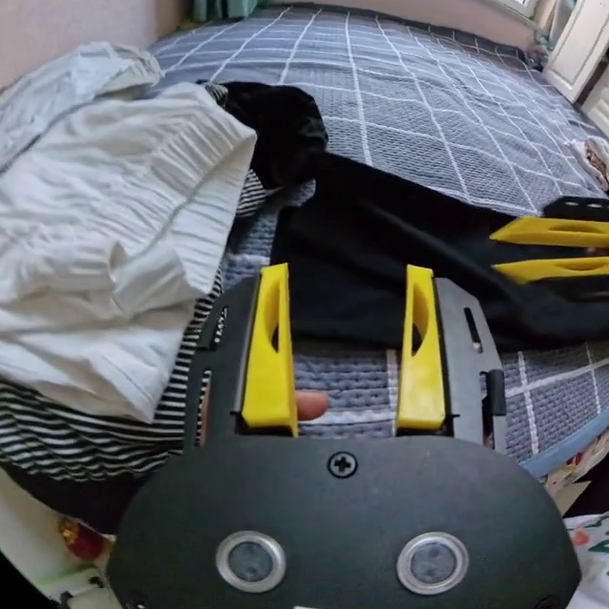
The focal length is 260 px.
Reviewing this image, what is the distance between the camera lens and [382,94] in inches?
18.59

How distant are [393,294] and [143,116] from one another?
0.355m

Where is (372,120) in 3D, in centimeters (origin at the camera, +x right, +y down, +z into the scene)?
(12.9, -36.7, 41.9)

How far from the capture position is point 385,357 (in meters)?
0.261

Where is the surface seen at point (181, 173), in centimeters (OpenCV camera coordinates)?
(-12.3, -12.0, 21.4)

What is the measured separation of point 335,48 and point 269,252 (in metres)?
0.869

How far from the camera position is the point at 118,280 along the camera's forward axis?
0.470 ft

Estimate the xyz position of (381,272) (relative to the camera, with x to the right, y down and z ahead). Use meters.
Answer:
(0.088, -0.036, 0.285)

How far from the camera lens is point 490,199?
36.9 cm

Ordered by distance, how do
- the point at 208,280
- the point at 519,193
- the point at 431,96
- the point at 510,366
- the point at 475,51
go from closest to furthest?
the point at 208,280
the point at 510,366
the point at 519,193
the point at 431,96
the point at 475,51

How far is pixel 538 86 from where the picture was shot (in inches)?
28.43

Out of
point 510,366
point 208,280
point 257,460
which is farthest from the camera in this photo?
point 510,366

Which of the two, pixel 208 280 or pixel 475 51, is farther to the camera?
pixel 475 51

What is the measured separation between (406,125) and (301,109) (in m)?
0.257

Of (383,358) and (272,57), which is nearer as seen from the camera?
(383,358)

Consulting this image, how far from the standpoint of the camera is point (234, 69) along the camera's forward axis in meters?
0.514

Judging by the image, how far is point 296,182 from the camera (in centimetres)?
35.0

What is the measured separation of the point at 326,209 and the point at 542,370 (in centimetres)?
37.9

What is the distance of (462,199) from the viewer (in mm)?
360

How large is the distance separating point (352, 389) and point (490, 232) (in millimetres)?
314

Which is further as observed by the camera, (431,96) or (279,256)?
(431,96)

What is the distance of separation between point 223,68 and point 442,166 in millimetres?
663

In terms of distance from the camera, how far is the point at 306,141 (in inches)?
12.75
